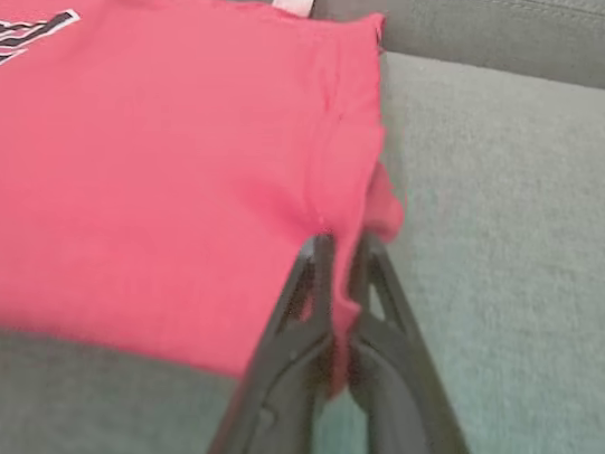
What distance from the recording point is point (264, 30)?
9.45 inches

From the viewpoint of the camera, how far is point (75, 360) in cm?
16.0

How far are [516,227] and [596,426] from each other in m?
0.072

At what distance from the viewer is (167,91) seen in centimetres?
20.8

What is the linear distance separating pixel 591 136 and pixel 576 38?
0.148m

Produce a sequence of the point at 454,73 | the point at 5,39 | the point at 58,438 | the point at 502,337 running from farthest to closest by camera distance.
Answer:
the point at 454,73 > the point at 5,39 > the point at 502,337 > the point at 58,438

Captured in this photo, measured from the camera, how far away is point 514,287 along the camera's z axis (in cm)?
18.4

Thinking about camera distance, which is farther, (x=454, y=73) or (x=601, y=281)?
(x=454, y=73)

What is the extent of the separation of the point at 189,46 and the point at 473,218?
13.5cm

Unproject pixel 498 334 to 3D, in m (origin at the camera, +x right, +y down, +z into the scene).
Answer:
(0.063, 0.035, 0.174)

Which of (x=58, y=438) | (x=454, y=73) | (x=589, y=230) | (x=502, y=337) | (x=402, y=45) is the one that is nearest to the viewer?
(x=58, y=438)

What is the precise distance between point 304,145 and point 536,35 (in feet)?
0.810

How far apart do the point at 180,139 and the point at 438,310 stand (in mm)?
103

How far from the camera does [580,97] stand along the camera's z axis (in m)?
0.264

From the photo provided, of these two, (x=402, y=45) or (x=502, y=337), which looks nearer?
(x=502, y=337)

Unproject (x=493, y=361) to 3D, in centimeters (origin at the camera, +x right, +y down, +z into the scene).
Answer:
(5.9, 4.2, 16.9)

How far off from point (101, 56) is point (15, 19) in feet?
0.167

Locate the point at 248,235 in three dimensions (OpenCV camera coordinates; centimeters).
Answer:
(-1.5, 0.2, 15.8)

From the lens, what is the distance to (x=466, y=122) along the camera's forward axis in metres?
0.235

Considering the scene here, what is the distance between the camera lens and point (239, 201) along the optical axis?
0.546 feet

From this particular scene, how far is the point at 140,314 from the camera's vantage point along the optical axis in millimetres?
146

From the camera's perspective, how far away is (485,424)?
15.8 centimetres
